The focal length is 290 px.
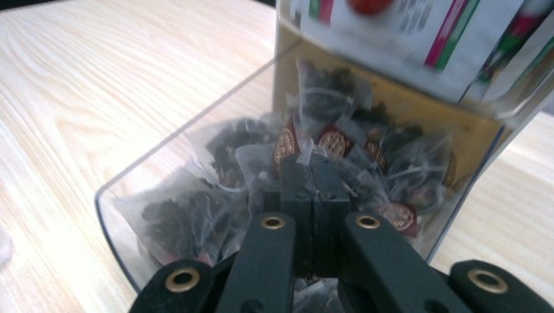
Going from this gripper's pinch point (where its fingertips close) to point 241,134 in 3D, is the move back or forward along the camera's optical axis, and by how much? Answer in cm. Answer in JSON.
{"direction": "forward", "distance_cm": 3.3}

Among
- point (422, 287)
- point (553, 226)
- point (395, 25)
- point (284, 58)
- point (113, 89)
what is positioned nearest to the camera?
point (422, 287)

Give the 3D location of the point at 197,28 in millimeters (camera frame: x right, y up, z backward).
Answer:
(-106, 173, -381)

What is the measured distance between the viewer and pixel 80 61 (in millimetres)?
304

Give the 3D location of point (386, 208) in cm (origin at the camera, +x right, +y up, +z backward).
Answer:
(5.3, -2.5, -13.7)

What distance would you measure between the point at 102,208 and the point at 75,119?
0.104 m

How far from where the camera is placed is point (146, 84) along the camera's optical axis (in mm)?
285

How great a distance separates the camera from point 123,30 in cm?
36.1

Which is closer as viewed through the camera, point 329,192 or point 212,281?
point 212,281

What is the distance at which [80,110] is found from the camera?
0.250 m

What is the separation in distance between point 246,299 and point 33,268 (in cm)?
17.3

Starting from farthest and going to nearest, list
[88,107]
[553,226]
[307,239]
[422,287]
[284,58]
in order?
[88,107]
[553,226]
[284,58]
[307,239]
[422,287]

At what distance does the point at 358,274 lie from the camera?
6.3 centimetres

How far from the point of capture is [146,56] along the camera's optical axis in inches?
12.62

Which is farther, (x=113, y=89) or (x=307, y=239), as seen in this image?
(x=113, y=89)

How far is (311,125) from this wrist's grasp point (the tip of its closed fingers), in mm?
48

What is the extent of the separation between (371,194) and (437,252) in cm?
8.2

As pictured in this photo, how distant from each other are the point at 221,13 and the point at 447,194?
39.6 centimetres

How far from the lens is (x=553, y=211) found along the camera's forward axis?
21.2 centimetres

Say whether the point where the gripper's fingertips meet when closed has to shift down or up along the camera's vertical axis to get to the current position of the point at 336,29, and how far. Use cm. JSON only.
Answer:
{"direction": "up", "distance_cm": 6.1}

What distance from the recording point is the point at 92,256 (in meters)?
0.163

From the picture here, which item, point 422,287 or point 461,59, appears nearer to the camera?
point 422,287

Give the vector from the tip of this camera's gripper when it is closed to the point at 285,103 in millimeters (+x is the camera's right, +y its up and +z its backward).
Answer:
(-3, 40, -70)

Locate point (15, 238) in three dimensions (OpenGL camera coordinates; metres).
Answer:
(-0.155, -0.049, -0.168)

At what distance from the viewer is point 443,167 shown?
149mm

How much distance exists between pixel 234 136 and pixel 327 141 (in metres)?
0.048

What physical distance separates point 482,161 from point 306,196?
0.298ft
